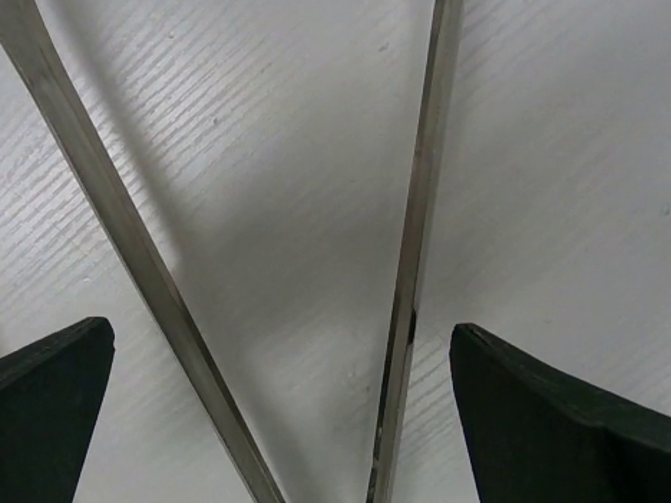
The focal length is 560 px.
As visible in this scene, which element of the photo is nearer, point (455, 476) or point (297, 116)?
point (297, 116)

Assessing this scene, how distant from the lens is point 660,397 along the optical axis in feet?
0.577

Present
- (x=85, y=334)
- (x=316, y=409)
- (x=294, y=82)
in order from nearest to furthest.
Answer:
1. (x=85, y=334)
2. (x=294, y=82)
3. (x=316, y=409)

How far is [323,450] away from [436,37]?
0.128 m

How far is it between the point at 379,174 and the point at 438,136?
1.9 centimetres

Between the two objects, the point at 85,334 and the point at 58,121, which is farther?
the point at 58,121

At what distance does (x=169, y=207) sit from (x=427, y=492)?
124 mm

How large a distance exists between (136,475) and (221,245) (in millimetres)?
87

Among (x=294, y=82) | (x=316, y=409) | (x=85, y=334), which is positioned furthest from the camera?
(x=316, y=409)

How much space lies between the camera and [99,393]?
139 millimetres

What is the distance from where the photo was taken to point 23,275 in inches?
6.47

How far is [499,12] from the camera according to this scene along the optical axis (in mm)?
148

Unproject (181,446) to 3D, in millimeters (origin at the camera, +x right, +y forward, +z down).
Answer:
(-51, 180, 64)

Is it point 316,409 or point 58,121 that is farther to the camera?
point 316,409

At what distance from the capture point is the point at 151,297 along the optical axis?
6.55 inches

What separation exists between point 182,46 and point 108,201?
0.159ft

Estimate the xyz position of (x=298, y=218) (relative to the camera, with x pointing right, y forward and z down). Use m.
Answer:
(-0.011, 0.161, -0.009)

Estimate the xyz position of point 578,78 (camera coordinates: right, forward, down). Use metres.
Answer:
(0.064, 0.152, -0.045)

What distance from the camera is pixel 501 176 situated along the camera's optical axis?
0.520 feet

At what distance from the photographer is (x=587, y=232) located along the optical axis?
0.163 metres

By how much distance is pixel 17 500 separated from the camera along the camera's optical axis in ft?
0.324

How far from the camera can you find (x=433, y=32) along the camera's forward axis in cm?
14.9

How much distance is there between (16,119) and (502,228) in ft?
0.462
